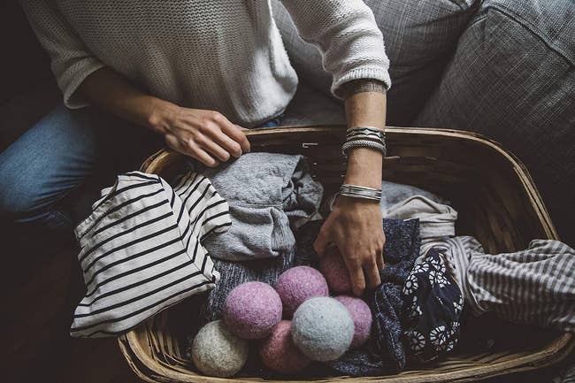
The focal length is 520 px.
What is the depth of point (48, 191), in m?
0.804
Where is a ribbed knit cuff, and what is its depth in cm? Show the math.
Pixel: (361, 86)
Opposite edges: (332, 88), (388, 75)
Span in the image = √((388 - 332)² + (88 - 75)²) = 57 px
Actual span ≈ 7.8 cm
Depth = focal length · actual span / span in the image = 520 · 7.8 / 57 = 71.2 cm
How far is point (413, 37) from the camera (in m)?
0.797
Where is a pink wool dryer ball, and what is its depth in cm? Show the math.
Pixel: (252, 310)
Opposite edges: (227, 326), (277, 294)
Span in the image = √((277 - 227)² + (326 - 294)²) = 59 px
Actual span ≈ 7.5 cm
Depth = focal length · actual span / span in the image = 520 · 7.5 / 59 = 66.1 cm
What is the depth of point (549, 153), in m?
0.694
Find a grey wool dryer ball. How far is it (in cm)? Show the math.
Pixel: (322, 328)
Opposite edges: (311, 298), (333, 359)
Span in the image = √((333 - 311)² + (359 - 298)²) = 65 px
Actual span ≈ 7.8 cm
Depth = focal length · actual span / span in the image = 520 · 7.8 / 65 = 62.4 cm
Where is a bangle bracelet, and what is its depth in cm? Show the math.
Pixel: (364, 145)
Opposite edges: (341, 147), (385, 146)
Span in the image = √((385 - 341)² + (147 - 146)²) = 44 px
Actual span ≈ 5.8 cm
Depth = focal length · actual span / span in the image = 520 · 5.8 / 44 = 68.5 cm
